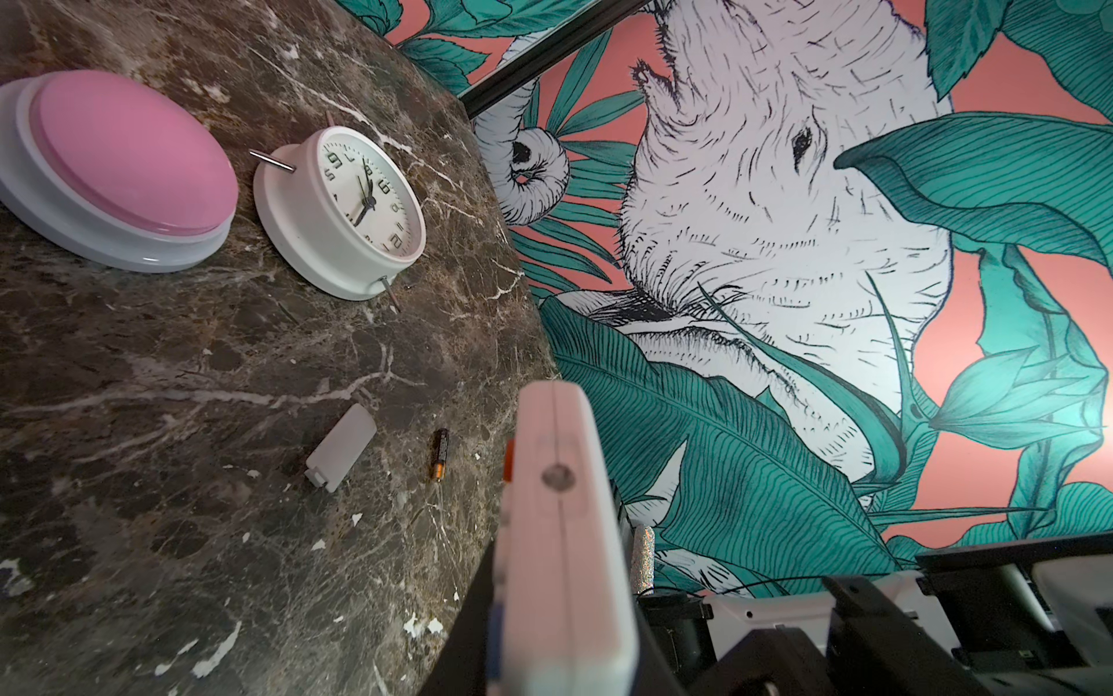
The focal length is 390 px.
Query: When handing tools across in bottom-to-top image order, which of the marble @ (191, 573) or the round white clock @ (338, 209) passes over last?
[A] the round white clock
[B] the marble
Result: A
Query: Ranked by vertical place in the image, with rank 1 nearest the top edge, which of the round white clock @ (338, 209) or the marble @ (191, 573) has the higher-numbered rank?
[A] the round white clock
[B] the marble
Result: B
Query: Counting the round white clock @ (338, 209) and the pink dome button @ (125, 146), how many lie further left in the image than the pink dome button @ (125, 146): none or one?
[A] none
[B] one
Result: A
